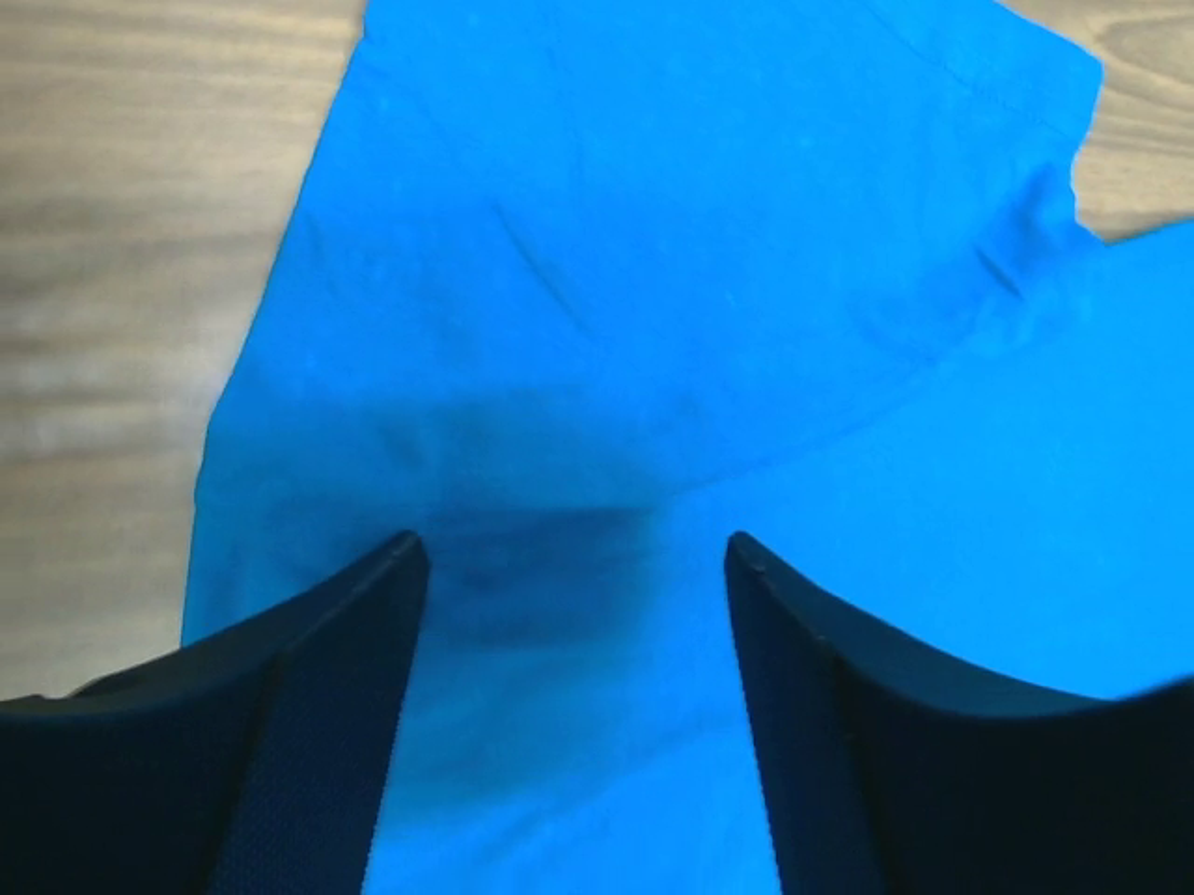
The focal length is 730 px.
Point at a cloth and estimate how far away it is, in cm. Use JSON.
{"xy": [620, 260], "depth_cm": 15.6}
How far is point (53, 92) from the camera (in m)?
0.125
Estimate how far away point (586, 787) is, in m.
0.171
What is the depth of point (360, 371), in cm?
14.3
